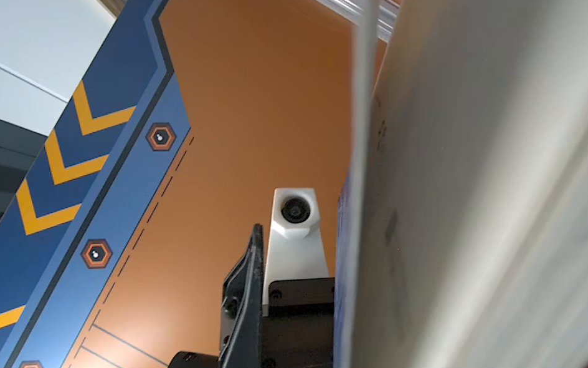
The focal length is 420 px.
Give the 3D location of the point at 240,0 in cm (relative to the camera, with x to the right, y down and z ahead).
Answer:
(-8.0, -28.0, 73.2)

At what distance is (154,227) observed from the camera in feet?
2.30

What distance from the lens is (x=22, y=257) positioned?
708 millimetres

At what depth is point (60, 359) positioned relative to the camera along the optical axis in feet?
2.26

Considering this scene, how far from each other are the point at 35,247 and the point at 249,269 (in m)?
0.62

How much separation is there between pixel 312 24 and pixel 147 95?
0.29 metres

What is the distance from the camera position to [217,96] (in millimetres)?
717

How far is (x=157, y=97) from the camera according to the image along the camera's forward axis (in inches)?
28.43

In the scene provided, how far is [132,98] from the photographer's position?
72.4cm

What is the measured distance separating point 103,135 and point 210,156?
16.9 centimetres

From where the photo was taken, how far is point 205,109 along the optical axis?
71.6 centimetres

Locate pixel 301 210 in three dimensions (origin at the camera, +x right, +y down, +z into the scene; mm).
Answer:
(8, 19, 317)

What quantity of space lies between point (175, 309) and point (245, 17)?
45.5cm

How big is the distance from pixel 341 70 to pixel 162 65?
0.945 ft

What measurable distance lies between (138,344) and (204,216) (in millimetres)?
211

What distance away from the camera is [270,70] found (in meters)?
0.72

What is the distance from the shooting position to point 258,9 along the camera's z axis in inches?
28.67

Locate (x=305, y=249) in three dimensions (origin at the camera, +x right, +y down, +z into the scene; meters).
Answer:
(0.010, 0.045, 0.305)
